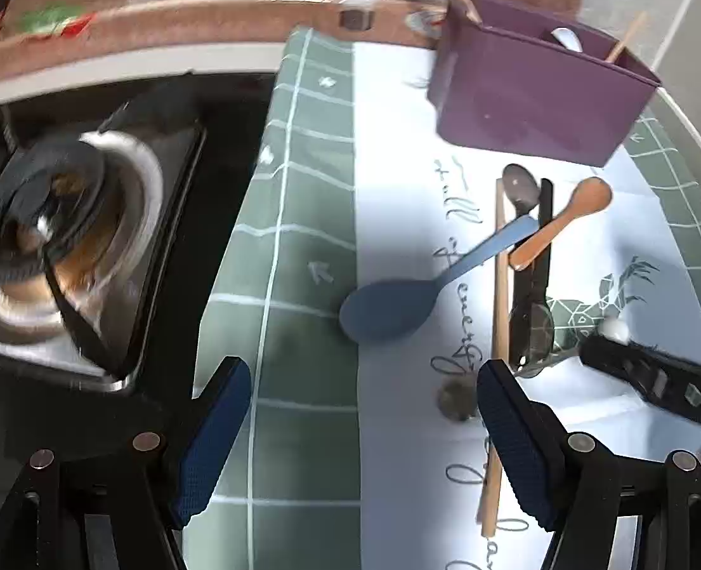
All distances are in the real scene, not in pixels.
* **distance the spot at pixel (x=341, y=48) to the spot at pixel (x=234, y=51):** 4 inches.
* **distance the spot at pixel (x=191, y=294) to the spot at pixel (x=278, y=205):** 3 inches.
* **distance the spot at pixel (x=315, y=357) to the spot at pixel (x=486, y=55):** 8 inches.
